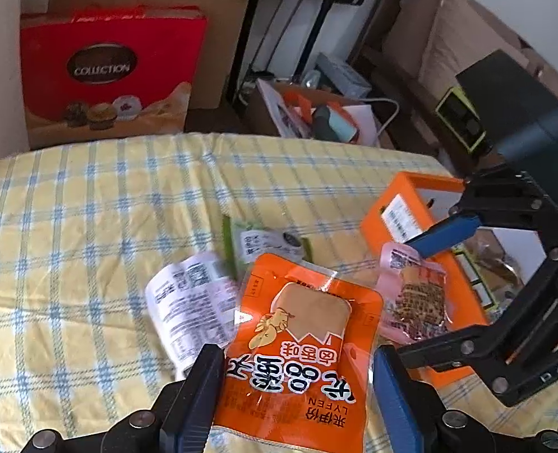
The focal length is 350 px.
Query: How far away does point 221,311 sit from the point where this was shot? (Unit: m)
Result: Point 221,311 sits about 0.209 m away.
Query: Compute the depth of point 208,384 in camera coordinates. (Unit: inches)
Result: I'd say 3.6 in.
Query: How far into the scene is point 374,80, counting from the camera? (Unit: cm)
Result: I'd estimate 98.5 cm.
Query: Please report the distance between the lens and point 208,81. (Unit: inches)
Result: Close to 26.4 in.
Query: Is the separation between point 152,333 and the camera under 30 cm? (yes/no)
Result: Yes
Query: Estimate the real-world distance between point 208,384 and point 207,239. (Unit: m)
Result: Approximately 0.188 m.
